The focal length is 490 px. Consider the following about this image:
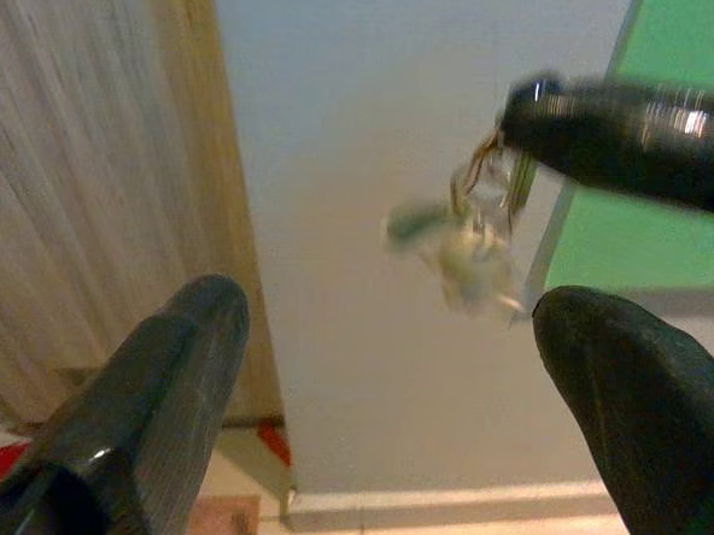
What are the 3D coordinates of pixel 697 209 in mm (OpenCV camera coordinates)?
(97, -17, 139)

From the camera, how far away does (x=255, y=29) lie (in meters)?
0.356

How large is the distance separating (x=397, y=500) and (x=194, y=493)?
881 mm

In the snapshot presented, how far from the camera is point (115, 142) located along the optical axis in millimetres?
561

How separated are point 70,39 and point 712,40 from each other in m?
0.562

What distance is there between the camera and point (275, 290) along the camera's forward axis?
1.761ft

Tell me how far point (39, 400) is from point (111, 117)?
588 mm

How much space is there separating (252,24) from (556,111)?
0.919 ft

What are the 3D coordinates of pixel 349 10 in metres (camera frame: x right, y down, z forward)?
(-0.006, -0.183, 0.347)

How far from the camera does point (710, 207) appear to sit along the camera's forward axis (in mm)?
137

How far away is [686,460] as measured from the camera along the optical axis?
62mm

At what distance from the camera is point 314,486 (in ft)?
2.893

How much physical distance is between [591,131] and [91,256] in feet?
2.221

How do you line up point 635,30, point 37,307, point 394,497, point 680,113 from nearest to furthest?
1. point 680,113
2. point 635,30
3. point 37,307
4. point 394,497

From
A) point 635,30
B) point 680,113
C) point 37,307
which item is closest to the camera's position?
point 680,113

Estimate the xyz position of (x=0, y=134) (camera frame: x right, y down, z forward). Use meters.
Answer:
(-0.395, -0.148, 0.540)

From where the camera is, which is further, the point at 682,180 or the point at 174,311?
the point at 682,180

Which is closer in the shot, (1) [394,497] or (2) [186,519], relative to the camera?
(2) [186,519]

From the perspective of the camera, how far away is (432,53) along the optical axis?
366mm

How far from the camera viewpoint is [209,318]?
80 millimetres

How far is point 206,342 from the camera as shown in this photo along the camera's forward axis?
0.077m

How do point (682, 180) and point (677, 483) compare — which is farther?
point (682, 180)

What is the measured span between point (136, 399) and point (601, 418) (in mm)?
70
